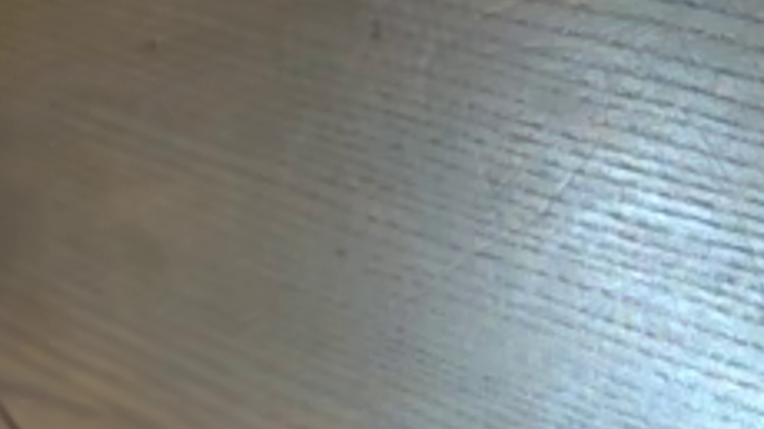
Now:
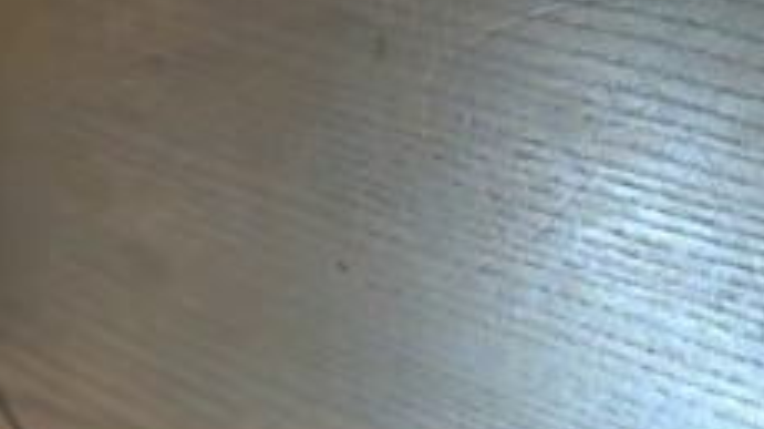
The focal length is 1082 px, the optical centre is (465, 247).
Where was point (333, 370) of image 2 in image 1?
[332, 357]
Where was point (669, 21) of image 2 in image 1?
[667, 2]
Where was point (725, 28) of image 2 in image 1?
[724, 8]
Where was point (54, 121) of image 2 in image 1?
[50, 108]
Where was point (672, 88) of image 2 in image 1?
[670, 69]
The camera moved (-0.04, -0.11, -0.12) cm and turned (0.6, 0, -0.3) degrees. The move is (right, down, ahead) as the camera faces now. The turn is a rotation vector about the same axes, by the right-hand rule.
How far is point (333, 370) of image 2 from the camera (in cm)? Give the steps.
Same point in image 1: (332, 357)
Lens distortion: small
Corrected for the turn = (332, 357) rotated by (-0.6, 0, 0.3) degrees = (331, 368)
Disparity in x = 331 - 333 = -2 px, too small to triangulate
Depth by eye ~ 28.0 cm
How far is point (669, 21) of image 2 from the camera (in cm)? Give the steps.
Same point in image 1: (667, 2)
Lens distortion: small
Corrected for the turn = (667, 2) rotated by (-0.6, 0, 0.3) degrees = (668, 15)
Disparity in y = 15 - 21 = -6 px, too small to triangulate
Depth by eye ~ 20.3 cm
